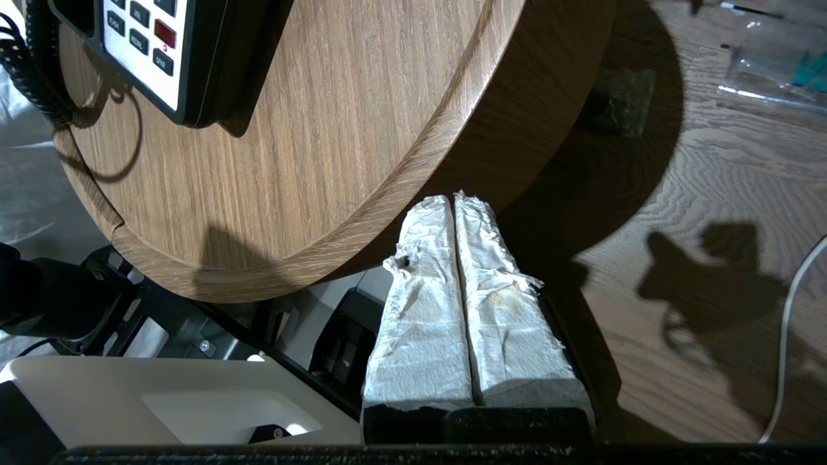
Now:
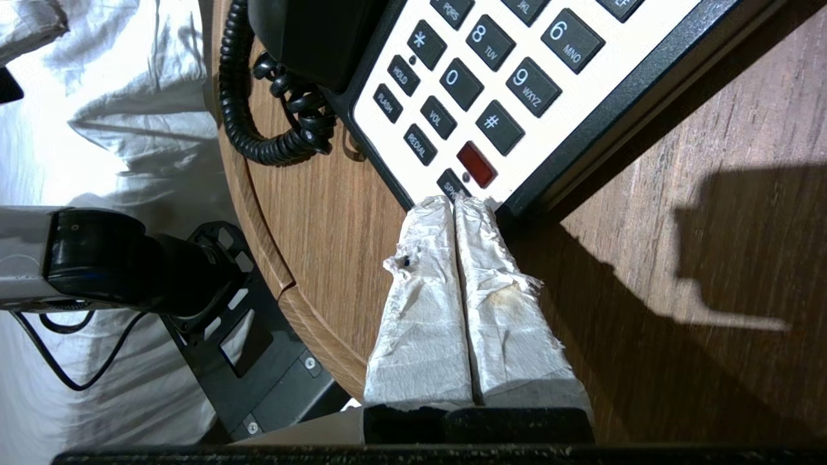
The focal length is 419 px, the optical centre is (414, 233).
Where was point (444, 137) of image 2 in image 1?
[147, 26]
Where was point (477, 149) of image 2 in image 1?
[161, 22]
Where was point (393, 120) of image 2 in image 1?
[122, 34]
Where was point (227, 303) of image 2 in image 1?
[122, 317]
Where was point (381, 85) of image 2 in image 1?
[108, 11]
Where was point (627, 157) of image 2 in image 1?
[281, 16]
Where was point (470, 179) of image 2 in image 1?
[167, 47]
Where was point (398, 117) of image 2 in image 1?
[124, 29]
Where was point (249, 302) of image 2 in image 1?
[142, 310]
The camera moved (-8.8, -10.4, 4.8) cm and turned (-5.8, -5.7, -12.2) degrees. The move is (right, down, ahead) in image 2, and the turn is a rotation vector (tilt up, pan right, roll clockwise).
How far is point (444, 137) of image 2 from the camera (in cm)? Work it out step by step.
Match in image 1: (147, 26)
Lens distortion: small
With the camera's turn undone = (147, 26) rotated by (5.8, 5.7, 12.2) degrees = (241, -66)
Shift in x = 241 - 444 = -203 px
Pixels from centre = 241 - 414 = -173 px
Depth = (focal length * move right - pixels from centre * move ahead) / shift = (419 * (-8.8) - (-173) * 4.8) / (-203) = (-3687.2 - (-830.4)) / (-203) = -2856.8 / (-203) = 14.1 cm
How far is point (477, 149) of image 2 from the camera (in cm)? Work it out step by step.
Match in image 1: (161, 22)
Lens distortion: small
With the camera's turn undone = (161, 22) rotated by (5.8, 5.7, 12.2) degrees = (255, -68)
Shift in x = 255 - 477 = -222 px
Pixels from centre = 255 - 414 = -159 px
Depth = (focal length * move right - pixels from centre * move ahead) / shift = (419 * (-8.8) - (-159) * 4.8) / (-222) = (-3687.2 - (-763.2)) / (-222) = -2924 / (-222) = 13.2 cm
